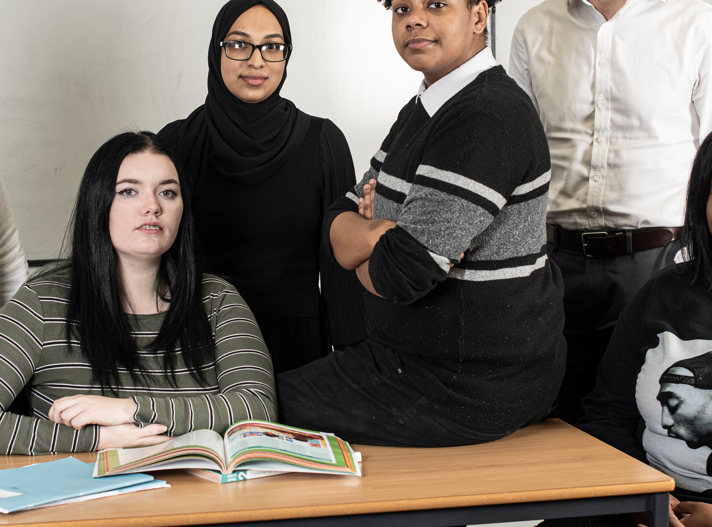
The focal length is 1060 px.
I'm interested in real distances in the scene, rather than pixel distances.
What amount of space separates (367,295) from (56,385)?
605 millimetres

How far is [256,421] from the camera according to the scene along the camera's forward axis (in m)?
1.86

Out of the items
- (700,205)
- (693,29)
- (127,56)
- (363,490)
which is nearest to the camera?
(363,490)

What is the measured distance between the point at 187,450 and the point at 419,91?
0.75m

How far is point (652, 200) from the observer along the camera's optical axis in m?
2.36

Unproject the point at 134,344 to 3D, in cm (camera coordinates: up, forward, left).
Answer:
(-15, 200, 42)

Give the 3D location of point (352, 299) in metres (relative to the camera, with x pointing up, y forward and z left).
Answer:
(-0.08, 2.49, 0.01)

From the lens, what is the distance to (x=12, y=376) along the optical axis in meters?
1.90

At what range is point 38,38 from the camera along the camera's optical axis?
324 centimetres

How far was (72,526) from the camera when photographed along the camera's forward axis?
147 centimetres

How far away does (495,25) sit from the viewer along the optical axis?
3.47 meters

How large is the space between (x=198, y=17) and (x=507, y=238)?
1885 millimetres

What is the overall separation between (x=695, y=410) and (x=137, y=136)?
1185 millimetres

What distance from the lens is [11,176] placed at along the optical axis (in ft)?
10.8

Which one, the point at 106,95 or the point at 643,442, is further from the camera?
the point at 106,95

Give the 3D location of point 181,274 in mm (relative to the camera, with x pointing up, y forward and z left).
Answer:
(-22, 2085, 344)

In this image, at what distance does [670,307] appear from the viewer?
195 cm

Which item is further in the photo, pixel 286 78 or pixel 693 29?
pixel 286 78

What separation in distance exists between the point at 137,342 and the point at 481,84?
0.81 metres

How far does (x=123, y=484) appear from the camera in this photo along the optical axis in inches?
63.2

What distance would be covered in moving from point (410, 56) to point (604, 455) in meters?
0.77

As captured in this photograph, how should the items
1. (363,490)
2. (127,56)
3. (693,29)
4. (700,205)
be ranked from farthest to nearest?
(127,56) > (693,29) > (700,205) > (363,490)

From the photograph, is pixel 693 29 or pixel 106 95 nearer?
pixel 693 29
